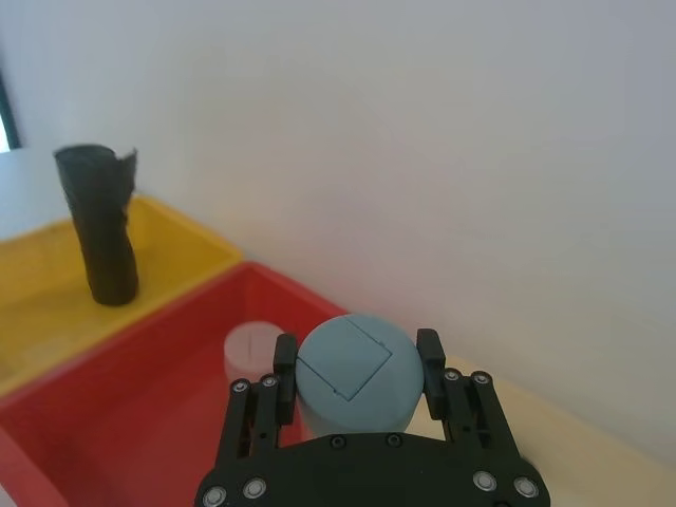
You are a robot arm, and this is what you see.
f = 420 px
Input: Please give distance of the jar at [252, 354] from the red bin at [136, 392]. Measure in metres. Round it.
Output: They're about 0.12 m apart.
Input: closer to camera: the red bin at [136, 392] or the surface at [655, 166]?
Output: The surface at [655, 166], it seems.
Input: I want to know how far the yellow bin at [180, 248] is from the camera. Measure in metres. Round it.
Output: Somewhere near 0.47 m.
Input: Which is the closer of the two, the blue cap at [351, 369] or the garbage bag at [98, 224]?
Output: It looks like the blue cap is nearer.
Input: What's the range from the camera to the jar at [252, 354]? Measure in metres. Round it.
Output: I'd say 0.31 m.
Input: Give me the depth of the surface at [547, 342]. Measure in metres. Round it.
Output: The depth is 0.37 m.
